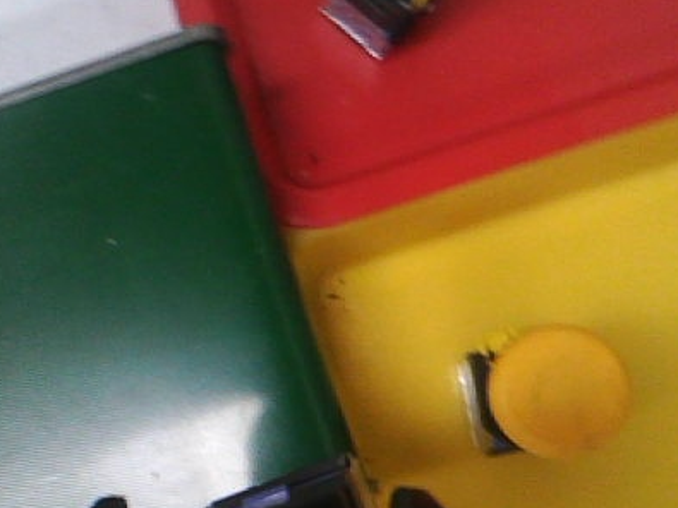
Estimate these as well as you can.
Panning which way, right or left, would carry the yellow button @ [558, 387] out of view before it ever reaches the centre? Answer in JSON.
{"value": "left"}
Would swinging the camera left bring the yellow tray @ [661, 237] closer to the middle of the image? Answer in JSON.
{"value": "no"}
